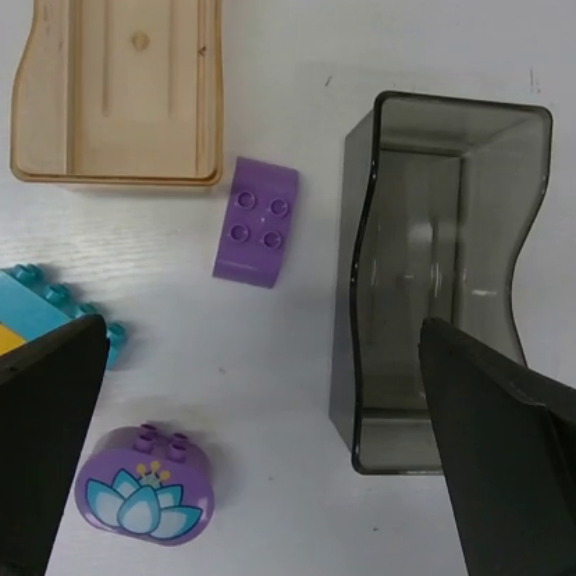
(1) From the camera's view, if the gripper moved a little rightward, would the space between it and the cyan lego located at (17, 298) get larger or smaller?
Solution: larger
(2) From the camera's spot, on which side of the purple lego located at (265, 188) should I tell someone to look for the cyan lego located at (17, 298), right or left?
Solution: left
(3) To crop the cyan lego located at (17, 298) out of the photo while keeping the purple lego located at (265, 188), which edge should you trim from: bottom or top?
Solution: bottom
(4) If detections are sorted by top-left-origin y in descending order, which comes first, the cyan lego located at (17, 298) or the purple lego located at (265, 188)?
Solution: the cyan lego
